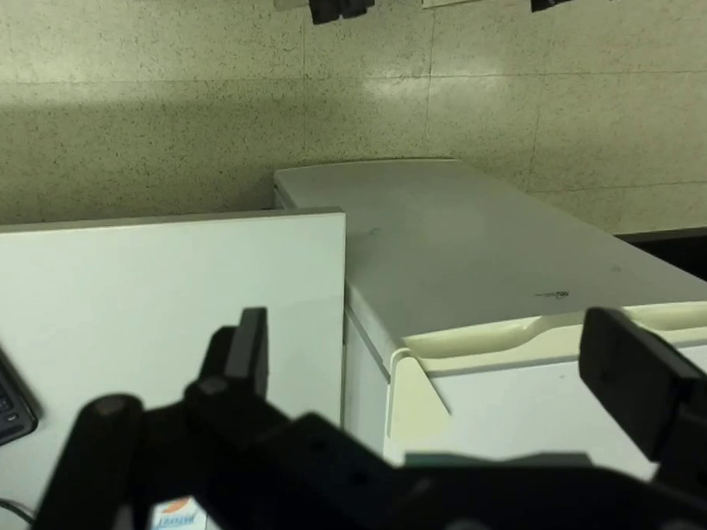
how far away is the point at 560,10 from the camera in this shot
Tell me briefly. -> Approximately 57.3 inches.
Where in the image do you see the fridge, and how far from the camera (in inches)? Don't guess: give unknown if it isn't shown. -> 480,235, 38.0 inches
Tell me the distance between the point at 217,513 and the point at 412,275. Tell me briefly. -> 27.8 inches
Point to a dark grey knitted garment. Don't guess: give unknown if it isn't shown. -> unknown
